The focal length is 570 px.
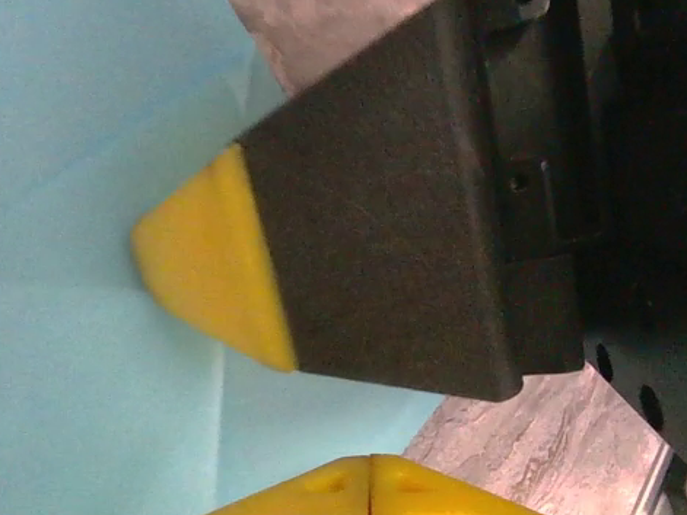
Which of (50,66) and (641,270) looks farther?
(50,66)

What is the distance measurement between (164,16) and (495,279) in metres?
0.08

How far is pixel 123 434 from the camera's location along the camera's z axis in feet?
0.36

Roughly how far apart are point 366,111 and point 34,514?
9.0 cm

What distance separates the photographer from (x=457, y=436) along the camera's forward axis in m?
0.17

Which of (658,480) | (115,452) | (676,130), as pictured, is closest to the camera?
(676,130)

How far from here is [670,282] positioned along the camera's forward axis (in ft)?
0.22

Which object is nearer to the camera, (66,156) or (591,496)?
(66,156)

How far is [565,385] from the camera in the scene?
21.6 centimetres

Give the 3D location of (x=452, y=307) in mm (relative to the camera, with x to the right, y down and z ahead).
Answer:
(16, 7, 83)

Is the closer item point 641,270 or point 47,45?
point 641,270

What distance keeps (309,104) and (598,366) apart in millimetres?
64

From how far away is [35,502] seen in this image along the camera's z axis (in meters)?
0.10

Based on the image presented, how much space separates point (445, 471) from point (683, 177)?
0.428ft

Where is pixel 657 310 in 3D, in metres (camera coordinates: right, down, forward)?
(0.040, 0.007, 0.071)

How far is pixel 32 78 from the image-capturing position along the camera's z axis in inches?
3.92

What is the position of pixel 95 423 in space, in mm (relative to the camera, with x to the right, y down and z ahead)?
(-46, 31, 107)

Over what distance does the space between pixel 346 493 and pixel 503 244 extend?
1.66 inches

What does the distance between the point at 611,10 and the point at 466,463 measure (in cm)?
14.0

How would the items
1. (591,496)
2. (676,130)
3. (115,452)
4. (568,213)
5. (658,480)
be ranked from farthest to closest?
(658,480) > (591,496) > (115,452) > (568,213) > (676,130)

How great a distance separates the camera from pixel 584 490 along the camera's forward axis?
228 mm

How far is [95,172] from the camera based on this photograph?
10.7 centimetres

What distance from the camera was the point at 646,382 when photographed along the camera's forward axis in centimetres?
7.8
